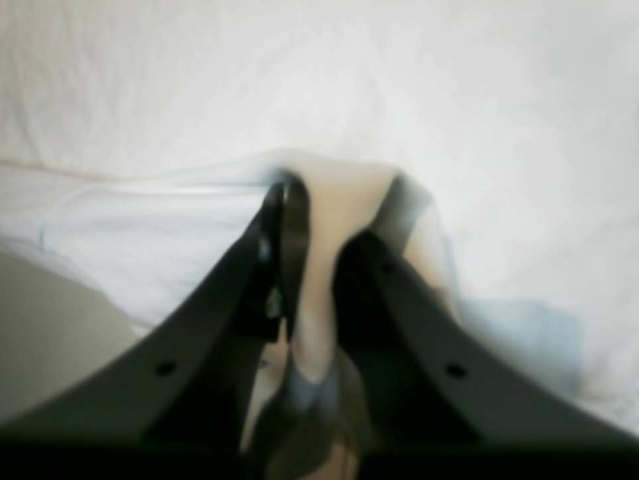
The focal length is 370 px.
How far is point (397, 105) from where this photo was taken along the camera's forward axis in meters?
0.159

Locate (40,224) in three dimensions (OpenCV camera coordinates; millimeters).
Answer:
(-180, -10, 229)

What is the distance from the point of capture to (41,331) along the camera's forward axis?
25.2 cm

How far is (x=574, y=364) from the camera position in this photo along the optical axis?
135 mm

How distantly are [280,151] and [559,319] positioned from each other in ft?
0.453

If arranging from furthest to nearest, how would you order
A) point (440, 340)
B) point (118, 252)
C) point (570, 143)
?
point (118, 252) > point (570, 143) > point (440, 340)

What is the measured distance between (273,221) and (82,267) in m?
0.182

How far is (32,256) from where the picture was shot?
0.245 meters

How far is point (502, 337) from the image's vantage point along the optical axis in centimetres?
14.4

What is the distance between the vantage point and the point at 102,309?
8.74 inches

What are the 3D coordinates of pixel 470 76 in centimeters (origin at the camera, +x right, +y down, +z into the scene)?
(6.1, -6.5, 14.8)

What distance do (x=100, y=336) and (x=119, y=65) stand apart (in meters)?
0.172

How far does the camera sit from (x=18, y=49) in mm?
273

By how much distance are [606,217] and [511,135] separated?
4.4 cm

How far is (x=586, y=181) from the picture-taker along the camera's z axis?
133mm

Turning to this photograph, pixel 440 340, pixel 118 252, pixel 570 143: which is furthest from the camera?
pixel 118 252

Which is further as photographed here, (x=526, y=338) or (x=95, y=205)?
(x=95, y=205)

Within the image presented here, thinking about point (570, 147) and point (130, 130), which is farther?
point (130, 130)

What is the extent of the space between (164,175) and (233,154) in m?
0.044

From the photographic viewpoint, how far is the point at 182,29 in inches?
8.16

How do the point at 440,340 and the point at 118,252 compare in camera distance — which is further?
the point at 118,252

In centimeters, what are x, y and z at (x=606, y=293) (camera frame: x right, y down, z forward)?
(10.1, 1.9, 13.0)

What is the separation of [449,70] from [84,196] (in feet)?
0.698
